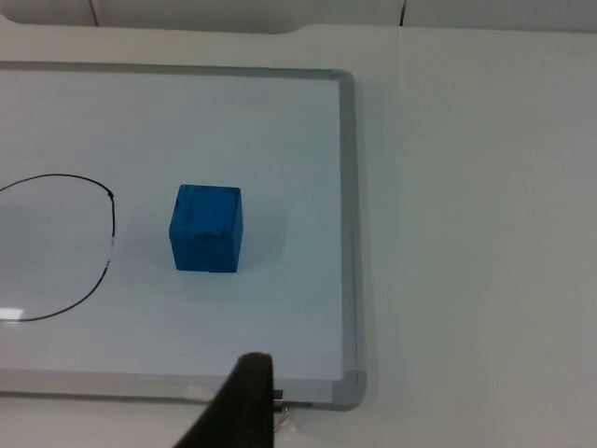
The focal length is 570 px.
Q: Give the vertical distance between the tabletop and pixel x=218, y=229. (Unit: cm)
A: It's 5.8 cm up.
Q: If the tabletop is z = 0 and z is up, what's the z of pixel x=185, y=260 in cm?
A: Its height is 2.1 cm.
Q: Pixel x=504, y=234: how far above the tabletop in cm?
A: Its height is 0.0 cm.
